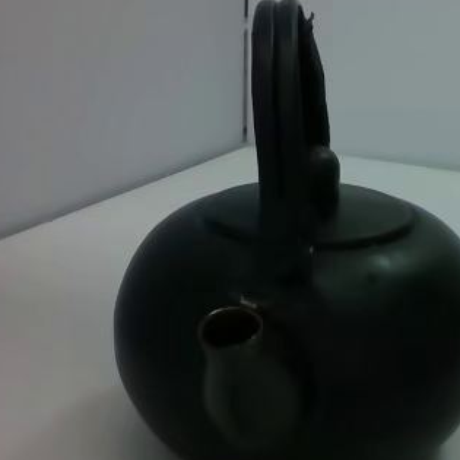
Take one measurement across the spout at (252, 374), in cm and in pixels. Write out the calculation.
Real span ≈ 2.4 cm
Edge pixels: (203, 398), (282, 361)
Span in pixels = √((282 - 203)² + (398 - 361)²) = 87 px
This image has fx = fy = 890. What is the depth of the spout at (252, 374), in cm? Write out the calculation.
Depth = focal length × real span / span in pixels = 890 × 2.4 / 87 = 24.6 cm
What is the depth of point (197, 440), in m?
0.29
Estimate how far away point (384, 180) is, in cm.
69.9
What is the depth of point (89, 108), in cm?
59.1
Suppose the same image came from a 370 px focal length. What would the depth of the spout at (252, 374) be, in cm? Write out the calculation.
Depth = focal length × real span / span in pixels = 370 × 2.4 / 87 = 10.2 cm
